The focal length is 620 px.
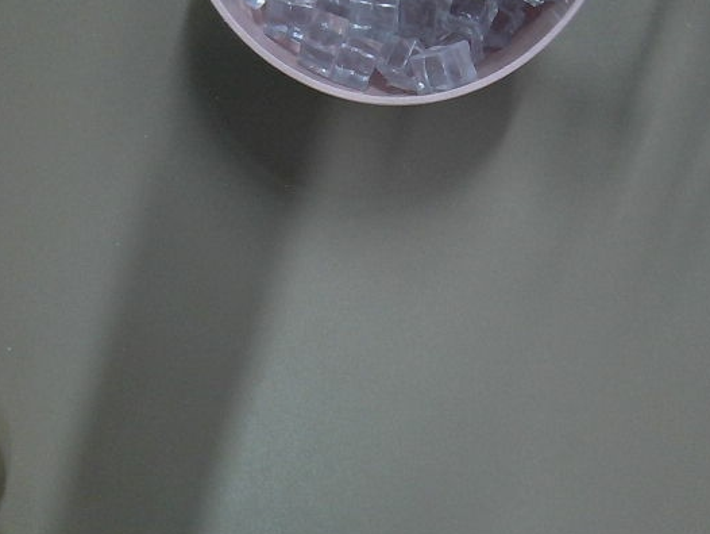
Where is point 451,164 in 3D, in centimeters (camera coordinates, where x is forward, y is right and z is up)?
(38.5, 6.0, 6.3)

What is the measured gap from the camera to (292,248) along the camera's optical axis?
1.278ft

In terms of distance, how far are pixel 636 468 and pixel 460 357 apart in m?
0.135

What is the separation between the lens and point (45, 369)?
397 mm

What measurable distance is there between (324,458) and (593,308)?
0.640 feet

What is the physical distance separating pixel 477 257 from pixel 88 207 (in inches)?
9.58

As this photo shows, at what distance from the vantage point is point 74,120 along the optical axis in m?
0.385

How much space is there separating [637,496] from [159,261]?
1.115 feet

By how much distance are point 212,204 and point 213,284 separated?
50mm

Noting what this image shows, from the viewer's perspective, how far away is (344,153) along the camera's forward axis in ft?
1.262

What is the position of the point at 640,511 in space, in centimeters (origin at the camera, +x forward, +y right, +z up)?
(40.0, 18.4, -15.8)

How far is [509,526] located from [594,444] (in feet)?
0.251

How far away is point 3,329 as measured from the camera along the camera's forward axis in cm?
39.5

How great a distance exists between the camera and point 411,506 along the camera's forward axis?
0.402 metres

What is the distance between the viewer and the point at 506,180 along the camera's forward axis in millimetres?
385

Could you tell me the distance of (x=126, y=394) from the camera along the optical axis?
39.7 centimetres

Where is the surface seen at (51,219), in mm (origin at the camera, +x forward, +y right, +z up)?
(389, -188, 29)

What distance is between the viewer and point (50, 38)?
14.99 inches
